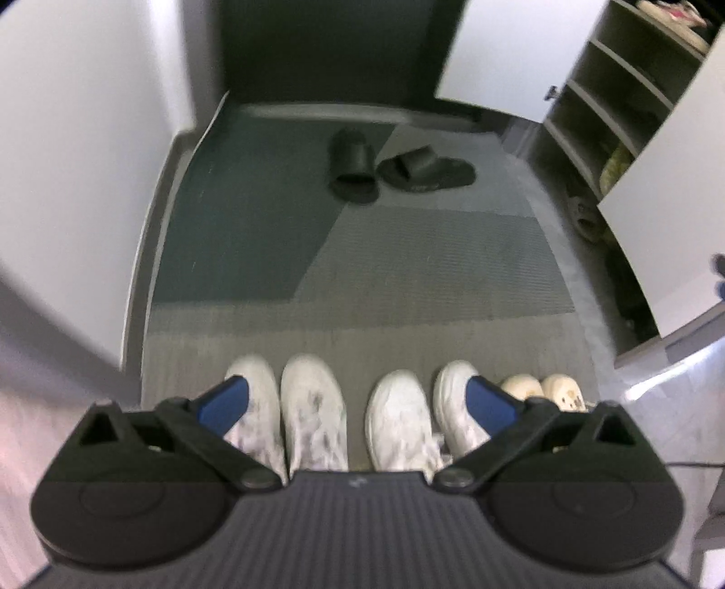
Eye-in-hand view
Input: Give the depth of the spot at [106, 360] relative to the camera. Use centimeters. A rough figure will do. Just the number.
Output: 41
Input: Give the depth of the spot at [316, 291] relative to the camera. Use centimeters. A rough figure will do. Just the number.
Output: 66
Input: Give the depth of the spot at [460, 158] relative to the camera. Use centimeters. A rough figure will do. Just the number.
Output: 93
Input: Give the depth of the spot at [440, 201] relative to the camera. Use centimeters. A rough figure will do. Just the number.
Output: 83
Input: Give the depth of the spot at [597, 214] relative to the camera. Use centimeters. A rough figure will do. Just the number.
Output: 86
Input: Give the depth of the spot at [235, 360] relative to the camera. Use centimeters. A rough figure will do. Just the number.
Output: 58
